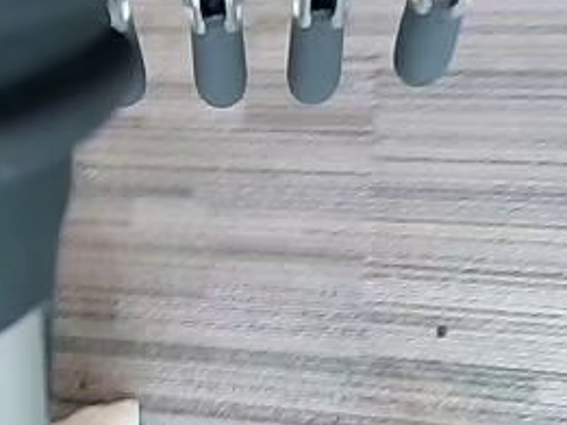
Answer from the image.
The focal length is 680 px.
Straight-line distance, pixel (444, 204) to pixel (563, 322) in centimeters? A rough figure will do. Answer: About 14 cm.
Under 10 cm from the camera, pixel (40, 254)? Answer: Yes.
Need depth of pixel (231, 24) from the camera. In centimeters, please. A rough figure will do. Answer: About 17 cm.
Along the viewing direction, how far away is pixel (444, 204) in centimeters? A rough figure will do. Answer: About 65 cm.
How much distance separates the camera from pixel (563, 322) in centimeters? A rough figure will do. Answer: About 62 cm.
Guess how far pixel (394, 341) is from the lens. In centimeters, please. A rough figure will do. Answer: About 61 cm.
How much distance separates the camera from pixel (203, 248) in centimeters? A rough figure will do. Answer: About 64 cm.
What is the distance between the camera and pixel (366, 391) in centimeters? A rough figure will do. Answer: About 60 cm.
